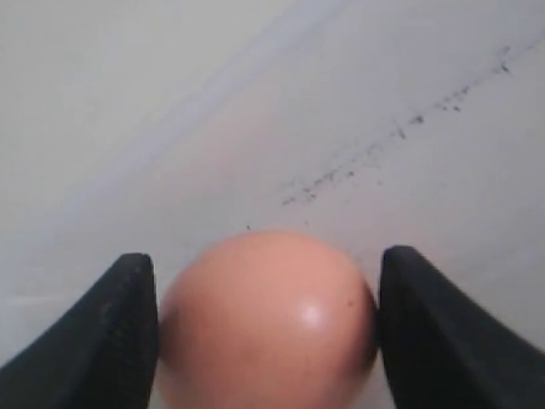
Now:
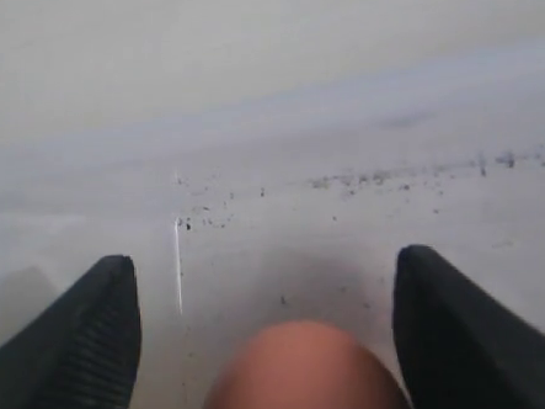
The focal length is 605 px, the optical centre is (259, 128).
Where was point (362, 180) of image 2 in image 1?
[317, 182]
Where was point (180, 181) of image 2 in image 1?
[185, 244]
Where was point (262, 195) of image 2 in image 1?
[248, 228]
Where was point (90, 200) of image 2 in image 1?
hidden
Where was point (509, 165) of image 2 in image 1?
[420, 122]
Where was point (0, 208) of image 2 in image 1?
hidden
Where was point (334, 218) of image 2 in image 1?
[307, 223]
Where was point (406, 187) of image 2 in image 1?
[351, 173]
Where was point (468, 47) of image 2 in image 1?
[357, 43]
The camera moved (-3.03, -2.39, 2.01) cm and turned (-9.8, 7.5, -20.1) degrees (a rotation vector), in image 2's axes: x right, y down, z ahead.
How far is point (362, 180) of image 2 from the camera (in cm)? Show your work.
Match in image 1: (317, 182)
Lens distortion: small
With the camera's turn undone = (317, 182) rotated by (9.8, -7.5, 20.1) degrees = (235, 83)
Disparity in x = 235 - 362 = -127 px
Pixels from centre = 235 - 259 = -24 px
Depth = (focal length * move right - pixels from centre * move ahead) / disparity = (605 * (-3.03) - (-24) * 2.01) / (-127) = (-1833.15 - (-48.24)) / (-127) = -1784.91 / (-127) = 14.1 cm
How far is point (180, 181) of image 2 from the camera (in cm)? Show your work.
Match in image 1: (185, 244)
Lens distortion: small
With the camera's turn undone = (185, 244) rotated by (9.8, -7.5, 20.1) degrees = (88, 96)
Disparity in x = 88 - 180 = -92 px
Pixels from centre = 88 - 259 = -171 px
Depth = (focal length * move right - pixels from centre * move ahead) / disparity = (605 * (-3.03) - (-171) * 2.01) / (-92) = (-1833.15 - (-343.71)) / (-92) = -1489.44 / (-92) = 16.2 cm
